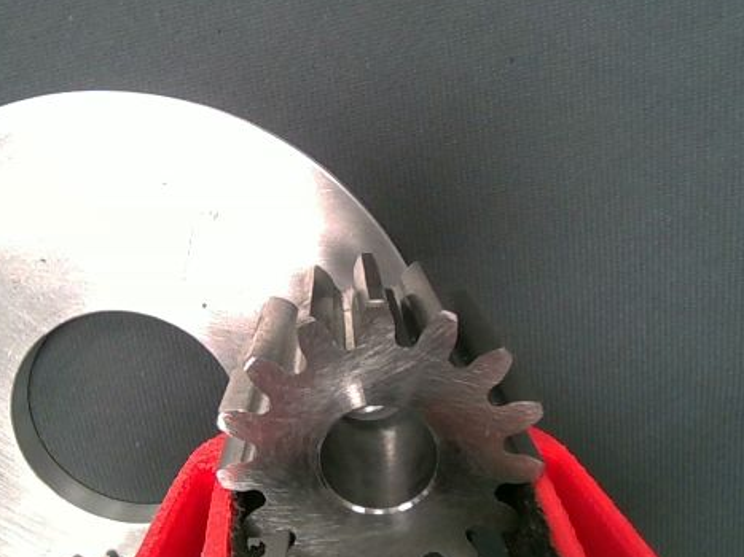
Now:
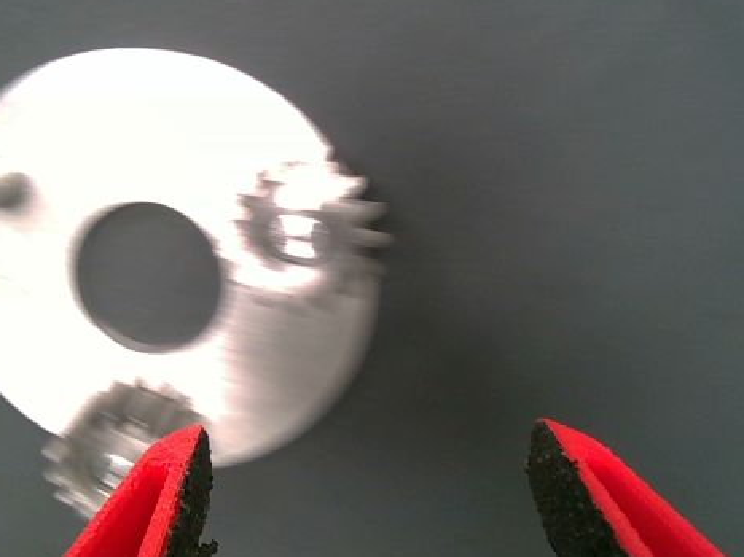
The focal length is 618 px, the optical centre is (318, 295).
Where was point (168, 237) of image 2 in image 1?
[154, 354]
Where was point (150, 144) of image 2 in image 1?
[126, 223]
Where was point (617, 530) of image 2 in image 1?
on the gripper
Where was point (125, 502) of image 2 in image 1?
on the gripper
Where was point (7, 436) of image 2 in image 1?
out of view
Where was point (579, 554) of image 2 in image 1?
on the gripper
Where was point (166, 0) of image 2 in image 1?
[148, 21]
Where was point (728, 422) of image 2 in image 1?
out of view
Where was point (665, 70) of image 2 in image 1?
out of view
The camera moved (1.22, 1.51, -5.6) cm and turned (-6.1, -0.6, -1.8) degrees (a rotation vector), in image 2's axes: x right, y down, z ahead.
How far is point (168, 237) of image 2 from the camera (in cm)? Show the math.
In image 1: (154, 354)
Lens distortion: small
With the camera's turn undone = (154, 354) rotated by (6.1, 0.6, 1.8) degrees = (161, 283)
Disparity in y = 283 − 237 = 46 px
Pixels from centre = 283 − 295 = -12 px
Depth = (focal length × move down − pixels from centre × move ahead) / disparity = (618 × 1.51 − (-12) × (-5.6)) / 46 = (933.18 − 67.2) / 46 = 865.98 / 46 = 18.8 cm
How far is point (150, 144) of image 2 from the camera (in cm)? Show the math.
In image 1: (126, 223)
Lens distortion: small
With the camera's turn undone = (126, 223) rotated by (6.1, 0.6, 1.8) degrees = (133, 150)
Disparity in x = 133 − 150 = -17 px
Pixels from centre = 133 − 318 = -185 px
Depth = (focal length × move right − pixels from centre × move ahead) / disparity = (618 × 1.22 − (-185) × (-5.6)) / (-17) = (753.96 − 1036) / (-17) = -282.04 / (-17) = 16.6 cm
